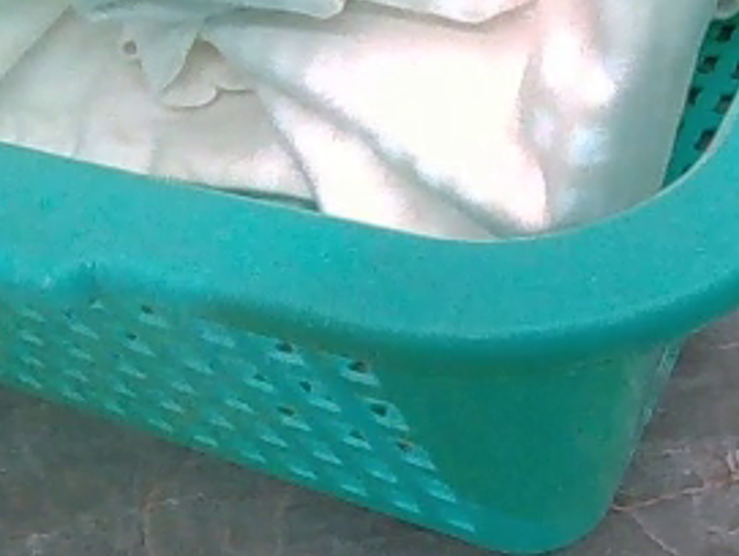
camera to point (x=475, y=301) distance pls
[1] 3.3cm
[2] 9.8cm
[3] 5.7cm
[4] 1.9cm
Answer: [2]
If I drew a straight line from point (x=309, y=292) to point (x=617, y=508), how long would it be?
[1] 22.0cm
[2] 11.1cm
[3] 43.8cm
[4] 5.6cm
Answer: [2]
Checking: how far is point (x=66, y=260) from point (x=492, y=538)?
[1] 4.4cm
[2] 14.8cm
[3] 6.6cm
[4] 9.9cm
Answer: [4]
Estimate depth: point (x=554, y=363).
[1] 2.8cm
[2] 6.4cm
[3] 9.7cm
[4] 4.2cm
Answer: [3]
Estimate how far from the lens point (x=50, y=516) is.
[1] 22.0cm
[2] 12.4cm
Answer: [1]
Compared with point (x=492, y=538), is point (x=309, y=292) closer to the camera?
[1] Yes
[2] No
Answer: [1]
